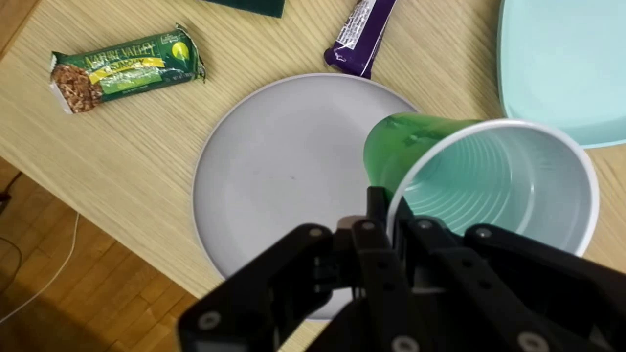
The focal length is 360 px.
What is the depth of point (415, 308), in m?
0.082
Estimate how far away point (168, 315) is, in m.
1.304
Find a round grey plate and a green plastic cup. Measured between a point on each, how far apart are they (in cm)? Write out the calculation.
Round grey plate: at (279, 170), depth ≈ 36.1 cm
Green plastic cup: at (479, 176), depth ≈ 20.5 cm
Offset across the image ≈ 13.0 cm
Depth offset = 36.1 - 20.5 = 15.6 cm
Distance = √(offset across the image² + depth offset²) = √(13.0² + 15.6²) = 20.3 cm
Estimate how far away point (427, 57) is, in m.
0.332
